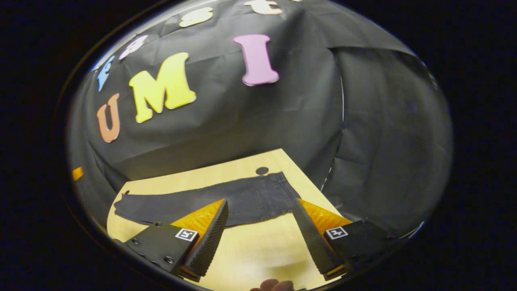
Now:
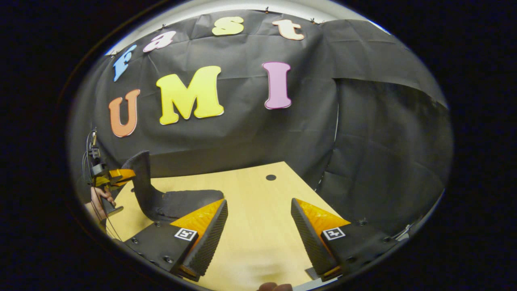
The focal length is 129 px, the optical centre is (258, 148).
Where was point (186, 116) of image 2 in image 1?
[159, 110]
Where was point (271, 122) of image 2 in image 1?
[257, 102]
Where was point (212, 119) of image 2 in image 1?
[185, 108]
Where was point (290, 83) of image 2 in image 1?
[273, 54]
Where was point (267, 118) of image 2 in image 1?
[250, 97]
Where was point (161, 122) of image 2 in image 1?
[138, 120]
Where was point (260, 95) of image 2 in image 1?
[236, 71]
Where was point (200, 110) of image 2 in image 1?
[171, 101]
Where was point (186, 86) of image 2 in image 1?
[155, 79]
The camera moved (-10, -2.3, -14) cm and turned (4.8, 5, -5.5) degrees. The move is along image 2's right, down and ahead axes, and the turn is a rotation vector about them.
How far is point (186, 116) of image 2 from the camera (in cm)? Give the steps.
Same point in image 1: (159, 110)
Lens distortion: too large to triangulate
Estimated depth ≈ 53.5 cm
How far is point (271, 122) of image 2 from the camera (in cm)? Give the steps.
Same point in image 1: (257, 102)
Lens distortion: too large to triangulate
Estimated depth ≈ 65.8 cm
